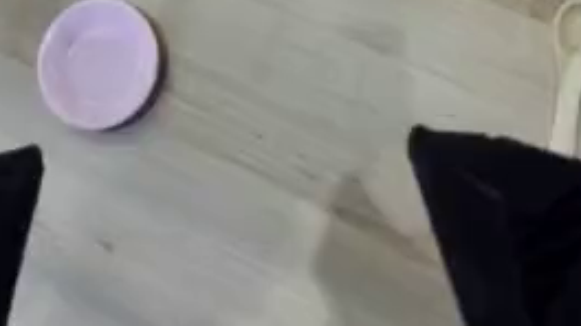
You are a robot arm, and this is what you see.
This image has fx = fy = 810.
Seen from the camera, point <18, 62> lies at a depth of 489 mm.
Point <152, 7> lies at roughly 468 mm from the camera.
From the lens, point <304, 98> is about 446 mm away.
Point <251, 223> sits 451 mm from the camera.
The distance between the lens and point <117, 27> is 464 mm.
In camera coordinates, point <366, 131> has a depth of 438 mm.
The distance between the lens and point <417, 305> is 430 mm.
